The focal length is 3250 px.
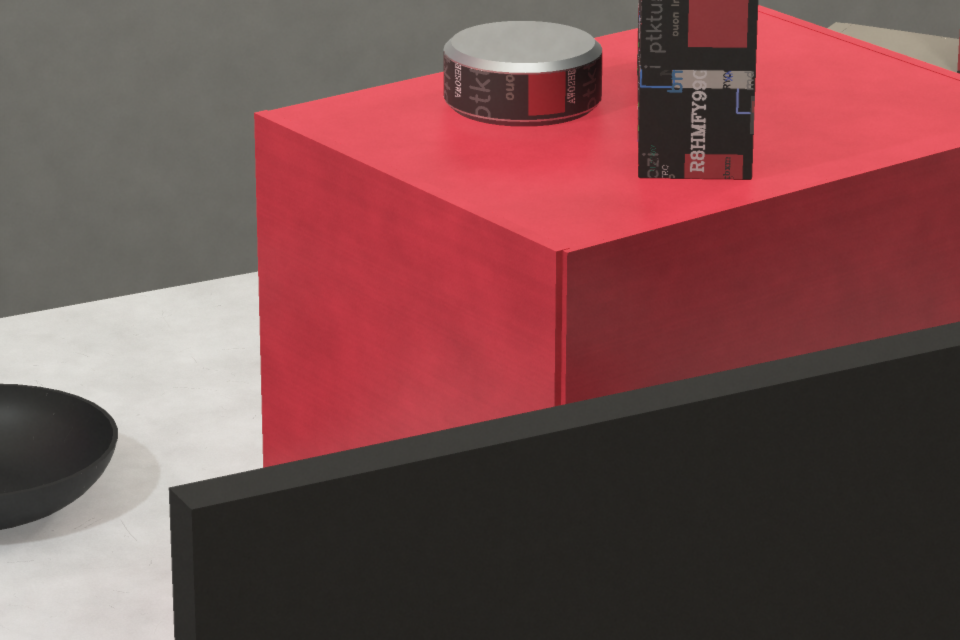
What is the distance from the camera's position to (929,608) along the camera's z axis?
50.15 inches

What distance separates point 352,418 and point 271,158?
5.71 inches

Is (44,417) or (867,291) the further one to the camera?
(44,417)

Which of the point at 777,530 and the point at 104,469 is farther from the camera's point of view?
the point at 104,469

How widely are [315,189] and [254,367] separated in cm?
39.3

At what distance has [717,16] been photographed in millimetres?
1603

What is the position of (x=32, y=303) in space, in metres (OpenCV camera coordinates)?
(-0.621, -0.023, 4.503)

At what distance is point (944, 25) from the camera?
15.717ft

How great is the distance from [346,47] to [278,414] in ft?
9.066

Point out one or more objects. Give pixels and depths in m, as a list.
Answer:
- can [522, 73]: 1.697 m

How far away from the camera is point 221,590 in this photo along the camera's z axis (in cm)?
111.5

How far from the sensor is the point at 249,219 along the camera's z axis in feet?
14.956

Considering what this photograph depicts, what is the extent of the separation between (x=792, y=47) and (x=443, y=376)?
1.105 ft

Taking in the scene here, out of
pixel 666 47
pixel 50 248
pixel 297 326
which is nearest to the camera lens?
pixel 666 47

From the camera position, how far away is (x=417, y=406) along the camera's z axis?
65.62 inches

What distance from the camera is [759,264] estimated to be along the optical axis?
5.313 ft

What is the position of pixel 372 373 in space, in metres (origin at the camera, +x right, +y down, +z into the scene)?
(-0.056, 0.028, 1.695)

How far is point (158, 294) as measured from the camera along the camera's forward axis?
219.3 cm
